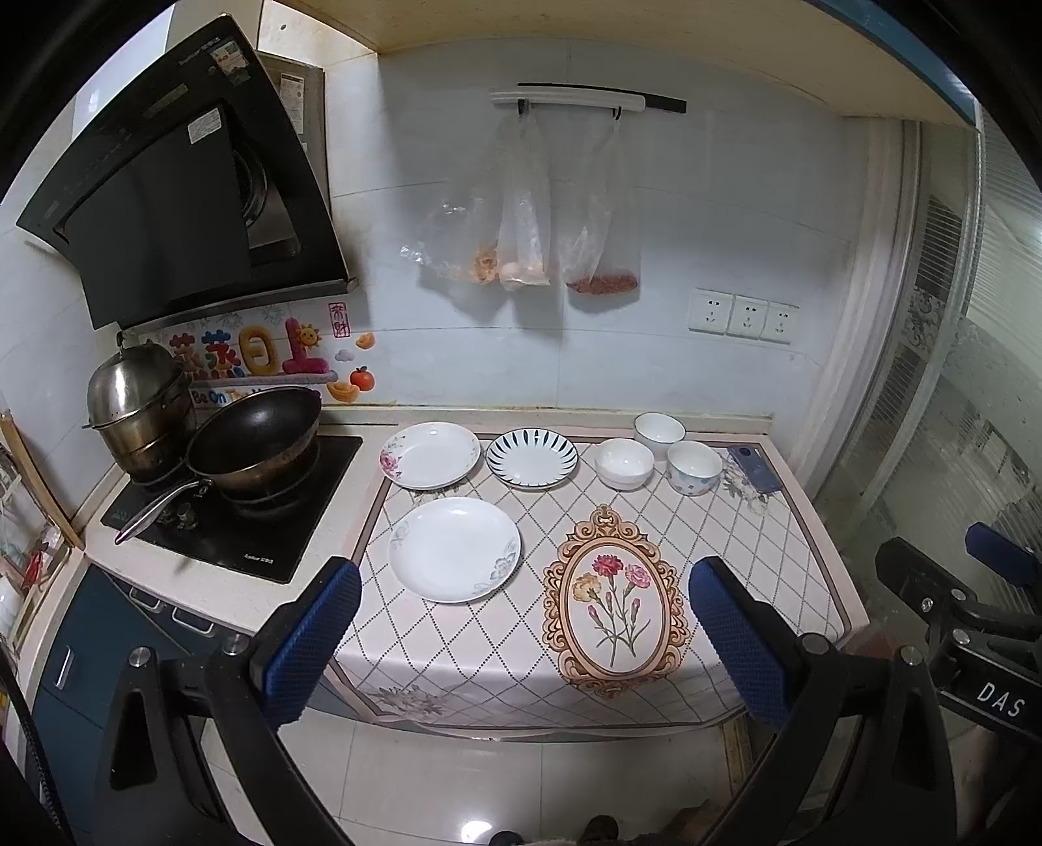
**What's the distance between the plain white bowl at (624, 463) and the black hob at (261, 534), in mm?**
Roughly 712 millimetres.

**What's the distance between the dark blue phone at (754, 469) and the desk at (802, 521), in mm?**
Roughly 168 millimetres.

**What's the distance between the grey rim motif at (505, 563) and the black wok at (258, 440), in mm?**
Roughly 602 millimetres.

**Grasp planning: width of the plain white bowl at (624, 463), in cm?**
Roughly 11.8 centimetres.

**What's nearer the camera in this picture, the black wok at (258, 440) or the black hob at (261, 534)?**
The black hob.

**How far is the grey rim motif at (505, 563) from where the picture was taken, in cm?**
Roughly 60.4 centimetres.

